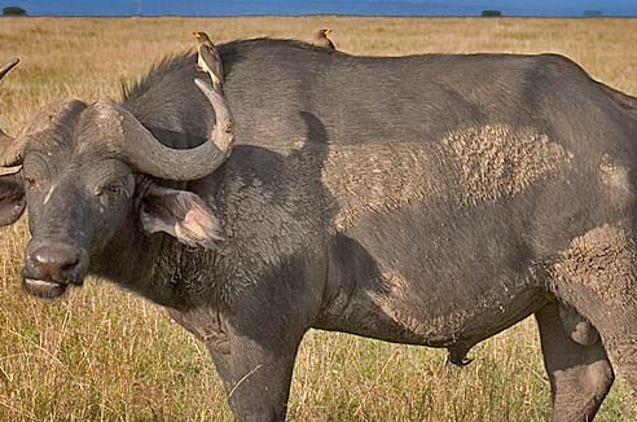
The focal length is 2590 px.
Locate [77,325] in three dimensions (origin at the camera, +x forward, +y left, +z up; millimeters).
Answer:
(16959, 1580, -750)

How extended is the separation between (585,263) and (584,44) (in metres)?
59.7

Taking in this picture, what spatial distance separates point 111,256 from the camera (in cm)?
1174

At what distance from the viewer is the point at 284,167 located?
12024mm

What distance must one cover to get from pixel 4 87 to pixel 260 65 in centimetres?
3147

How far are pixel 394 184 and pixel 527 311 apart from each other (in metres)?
1.29

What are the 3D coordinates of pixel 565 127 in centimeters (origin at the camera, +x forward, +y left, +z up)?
(1251, -119, 40)

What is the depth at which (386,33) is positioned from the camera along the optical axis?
255 feet

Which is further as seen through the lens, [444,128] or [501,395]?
[501,395]

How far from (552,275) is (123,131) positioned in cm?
247

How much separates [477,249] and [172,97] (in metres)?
1.63

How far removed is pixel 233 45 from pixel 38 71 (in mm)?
36887

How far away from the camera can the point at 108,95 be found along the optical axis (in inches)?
1412

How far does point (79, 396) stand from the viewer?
14819 millimetres

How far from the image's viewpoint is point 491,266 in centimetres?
1228

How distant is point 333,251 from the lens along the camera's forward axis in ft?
39.5

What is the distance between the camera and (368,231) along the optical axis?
1209cm

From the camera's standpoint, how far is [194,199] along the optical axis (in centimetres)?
1134

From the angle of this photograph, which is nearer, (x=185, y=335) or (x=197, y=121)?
(x=197, y=121)

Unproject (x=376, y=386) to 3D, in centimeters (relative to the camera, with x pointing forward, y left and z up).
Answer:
(1523, -34, -103)

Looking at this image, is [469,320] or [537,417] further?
[537,417]
